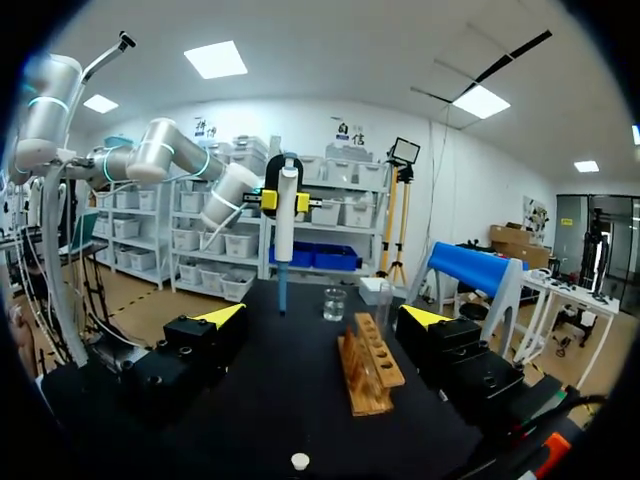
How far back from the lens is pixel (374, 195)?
About 2.50m.
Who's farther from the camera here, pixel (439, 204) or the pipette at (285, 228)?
Pixel (439, 204).
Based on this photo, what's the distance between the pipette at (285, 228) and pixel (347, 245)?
About 2.34m.
